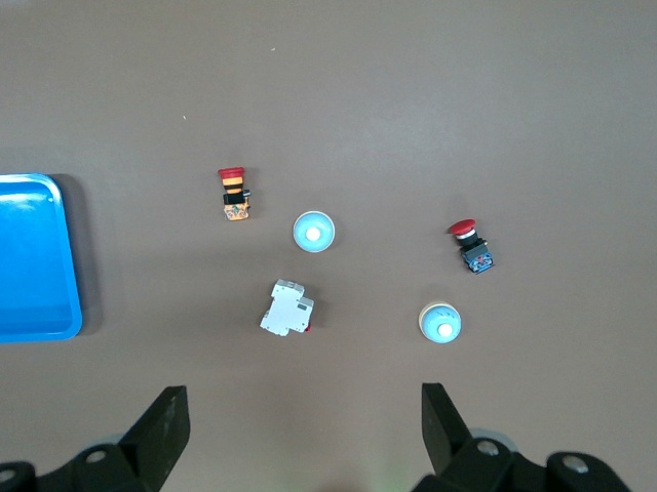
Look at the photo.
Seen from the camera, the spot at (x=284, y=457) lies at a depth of 0.689 m.
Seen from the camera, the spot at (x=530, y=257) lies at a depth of 0.619 m.
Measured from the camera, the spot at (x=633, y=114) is 0.577 m away.
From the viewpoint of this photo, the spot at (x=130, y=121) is 0.600 m away.
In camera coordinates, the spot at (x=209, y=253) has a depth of 0.632 m.
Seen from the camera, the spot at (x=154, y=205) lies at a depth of 0.621 m.
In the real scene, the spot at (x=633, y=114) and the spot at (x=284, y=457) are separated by 0.778 m, point to point.
